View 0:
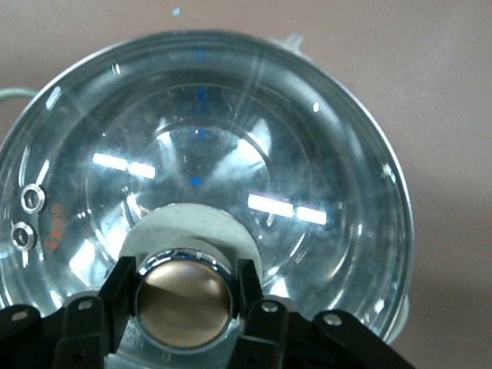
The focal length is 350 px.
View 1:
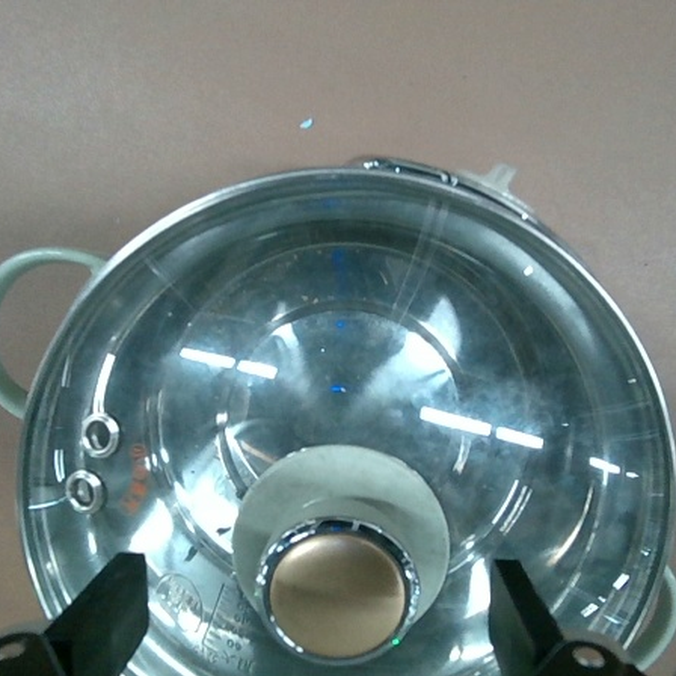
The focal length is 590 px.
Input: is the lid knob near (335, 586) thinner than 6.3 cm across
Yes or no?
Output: Yes.
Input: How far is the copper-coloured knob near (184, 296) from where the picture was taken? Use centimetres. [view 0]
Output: About 14.1 cm.
